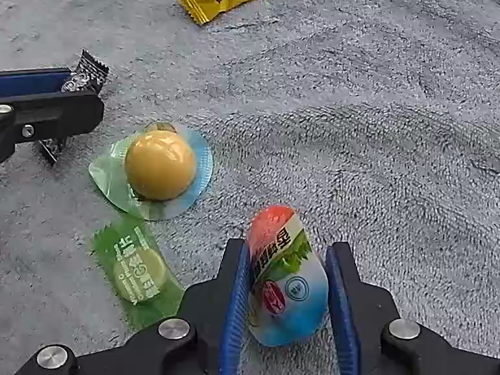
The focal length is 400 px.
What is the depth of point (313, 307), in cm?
10.1
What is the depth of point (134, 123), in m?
0.170
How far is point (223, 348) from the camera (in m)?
0.073
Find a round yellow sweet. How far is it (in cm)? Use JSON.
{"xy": [159, 158], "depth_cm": 14.2}
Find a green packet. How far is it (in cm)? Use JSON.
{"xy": [126, 252], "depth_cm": 13.9}
